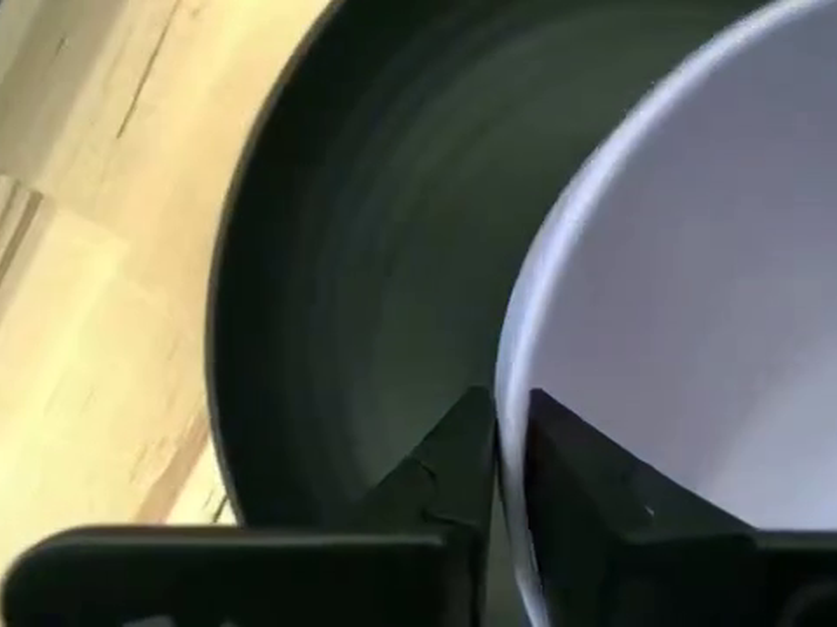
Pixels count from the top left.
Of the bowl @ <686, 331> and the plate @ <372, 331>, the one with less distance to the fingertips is the bowl.
